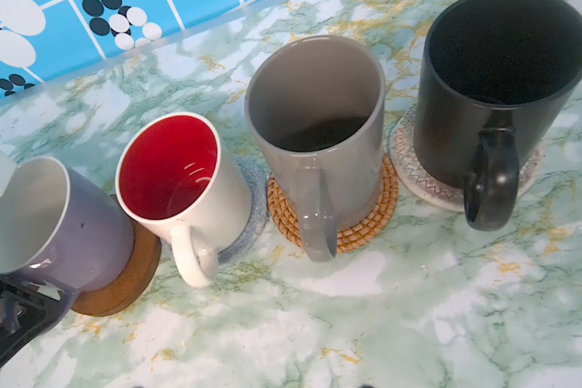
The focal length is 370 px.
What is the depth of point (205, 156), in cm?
31.9
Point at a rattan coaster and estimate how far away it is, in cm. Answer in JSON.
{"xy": [355, 236], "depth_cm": 28.9}
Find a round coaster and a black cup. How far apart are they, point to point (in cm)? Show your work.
Round coaster: at (440, 194), depth ≈ 28.0 cm
Black cup: at (507, 48), depth ≈ 24.4 cm
Offset across the image ≈ 9.3 cm
Depth offset = 28.0 − 24.4 = 3.6 cm
Distance = √(offset across the image² + depth offset²) = √(9.3² + 3.6²) = 10.0 cm
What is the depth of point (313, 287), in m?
0.29
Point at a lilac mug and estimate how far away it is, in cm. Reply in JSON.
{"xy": [61, 232], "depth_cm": 26.7}
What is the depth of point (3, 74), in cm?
52.7
